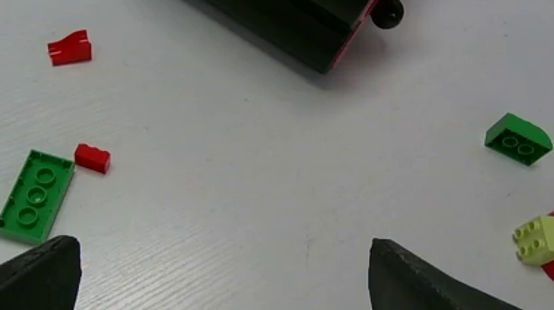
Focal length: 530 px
<question>With y pointing up, when moving the mouse from the green brick at pixel x=34, y=202 to the green lego at pixel x=519, y=139, is the vertical offset negative or positive?</question>
<answer>positive</answer>
<question>In a mirrored copy of the camera image, which side of the green brick at pixel x=34, y=202 would the green lego at pixel x=519, y=139 appear on: right or left?</question>
<answer>left</answer>
<question>If a horizontal line sweeps down the photo from its top edge, which would it touch first, the green brick at pixel x=34, y=202 or the green lego at pixel x=519, y=139?</question>
<answer>the green lego</answer>
<question>Cutting the print down the middle and keeping only the right piece, would you still have most of the green brick at pixel x=34, y=202?</question>
<answer>no</answer>
